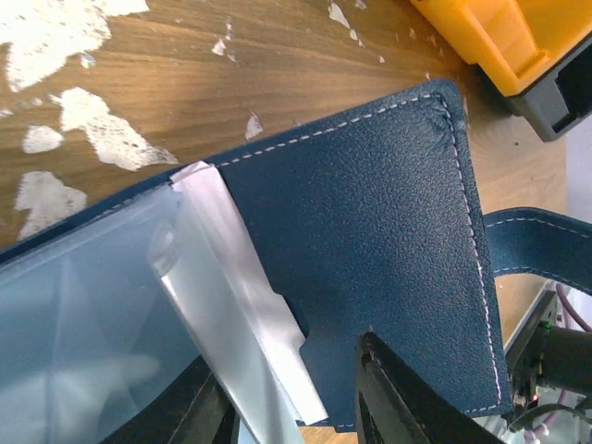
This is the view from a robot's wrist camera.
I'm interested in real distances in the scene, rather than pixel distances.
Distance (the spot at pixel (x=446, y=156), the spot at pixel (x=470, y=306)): 42 millimeters
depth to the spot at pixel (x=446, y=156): 86 millimeters
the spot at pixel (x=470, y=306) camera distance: 99 millimeters
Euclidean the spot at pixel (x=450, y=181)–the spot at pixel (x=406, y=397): 52 millimeters
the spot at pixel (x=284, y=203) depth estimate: 92 millimeters
